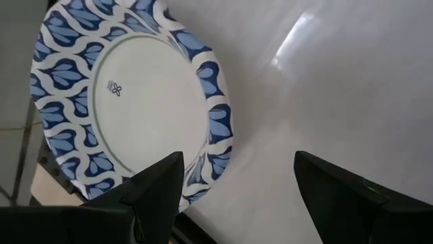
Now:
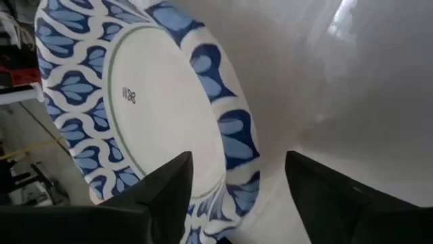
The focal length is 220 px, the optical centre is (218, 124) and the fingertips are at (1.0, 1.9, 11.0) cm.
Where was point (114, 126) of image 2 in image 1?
[92, 114]
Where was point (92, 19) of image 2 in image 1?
[104, 22]
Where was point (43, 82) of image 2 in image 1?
[34, 64]
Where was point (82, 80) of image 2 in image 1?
[73, 69]
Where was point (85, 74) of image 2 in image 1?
[78, 63]
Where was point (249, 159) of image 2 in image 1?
[227, 137]
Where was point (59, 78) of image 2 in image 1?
[53, 63]
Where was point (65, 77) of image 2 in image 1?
[58, 63]
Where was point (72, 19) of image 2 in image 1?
[88, 18]
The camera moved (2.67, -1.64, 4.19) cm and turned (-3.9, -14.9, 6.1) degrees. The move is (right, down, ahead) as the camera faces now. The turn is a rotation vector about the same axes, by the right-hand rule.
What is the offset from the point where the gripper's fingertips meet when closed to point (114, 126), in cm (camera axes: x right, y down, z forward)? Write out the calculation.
Match in image 1: (92, 114)
Lens distortion: small
Corrected for the turn = (92, 114) rotated by (3.9, 14.9, -6.1) degrees = (158, 110)
Parallax in x = 158 - 114 = 44 px
Pixels from centre = 158 - 218 = -60 px
Depth = (focal length · move right - pixels from centre · move ahead) / parallax = (220 · 2.67 - (-60) · 4.19) / 44 = (587.4 - (-251.4)) / 44 = 838.8 / 44 = 19.1 cm
Right of the camera = (x - centre x) · depth / focal length = (114 - 218) · 19.1 / 220 = -9.0 cm
Down from the camera = (y - centre y) · depth / focal length = (126 - 124) · 19.1 / 220 = 0.2 cm
From the fingertips = (right, down, depth) - fingertips = (-9.0, 0.2, 19.1) - (1.0, 1.9, 11.0) = (-10.0, -1.7, 8.1) cm
Between the fingers? no
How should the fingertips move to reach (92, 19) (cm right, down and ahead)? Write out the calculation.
Match in image 1: (104, 22)
Lens distortion: small
Corrected for the turn = (104, 22) rotated by (3.9, 14.9, -6.1) degrees = (157, 23)
Parallax in x = 157 - 92 = 65 px
Pixels from centre = 157 - 218 = -61 px
Depth = (focal length · move right - pixels from centre · move ahead) / parallax = (220 · 2.67 - (-61) · 4.19) / 65 = (587.4 - (-255.59)) / 65 = 842.99 / 65 = 13.0 cm
Right of the camera ≈ -7.6 cm
Down from the camera ≈ -6.2 cm
From the fingertips = (right, down, depth) - fingertips = (-7.6, -6.2, 13.0) - (1.0, 1.9, 11.0) = (-8.6, -8.1, 2.0) cm
Between the fingers? no
